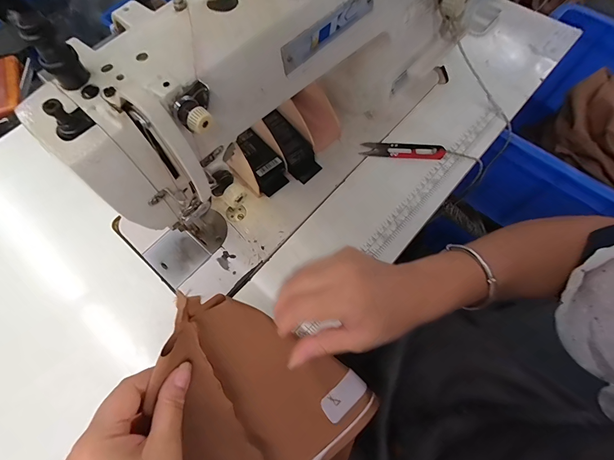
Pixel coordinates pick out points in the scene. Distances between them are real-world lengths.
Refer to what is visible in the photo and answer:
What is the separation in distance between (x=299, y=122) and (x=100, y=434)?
35.9 cm

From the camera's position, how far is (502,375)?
483mm

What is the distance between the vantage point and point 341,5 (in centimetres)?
26.4

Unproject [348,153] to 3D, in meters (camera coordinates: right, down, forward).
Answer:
(0.054, -0.103, 0.447)

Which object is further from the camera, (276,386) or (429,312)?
(276,386)

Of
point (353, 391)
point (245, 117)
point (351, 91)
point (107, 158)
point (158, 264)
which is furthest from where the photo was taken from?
point (351, 91)

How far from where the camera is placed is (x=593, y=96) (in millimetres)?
577

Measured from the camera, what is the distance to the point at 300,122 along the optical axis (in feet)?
1.35

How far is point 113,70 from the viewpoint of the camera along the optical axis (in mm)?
202

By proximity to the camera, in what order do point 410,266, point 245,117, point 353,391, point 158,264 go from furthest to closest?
point 158,264
point 353,391
point 410,266
point 245,117

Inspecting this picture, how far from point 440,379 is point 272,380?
29.5cm

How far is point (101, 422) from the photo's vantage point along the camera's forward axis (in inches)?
8.38

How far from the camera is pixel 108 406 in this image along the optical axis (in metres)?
0.22

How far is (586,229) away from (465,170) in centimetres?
15.1

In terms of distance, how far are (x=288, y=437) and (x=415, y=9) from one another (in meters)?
0.45

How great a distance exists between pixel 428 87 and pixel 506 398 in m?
0.43

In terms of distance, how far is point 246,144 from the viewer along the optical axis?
40.6 centimetres

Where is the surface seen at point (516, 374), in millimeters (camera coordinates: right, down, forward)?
(299, 208, 493)

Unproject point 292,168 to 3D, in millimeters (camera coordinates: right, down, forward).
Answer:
(-20, -80, 424)

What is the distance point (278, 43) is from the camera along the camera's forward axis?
243 mm

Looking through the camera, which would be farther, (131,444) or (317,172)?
(317,172)

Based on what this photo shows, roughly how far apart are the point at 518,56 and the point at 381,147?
0.30 meters

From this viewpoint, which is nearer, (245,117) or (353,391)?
(245,117)
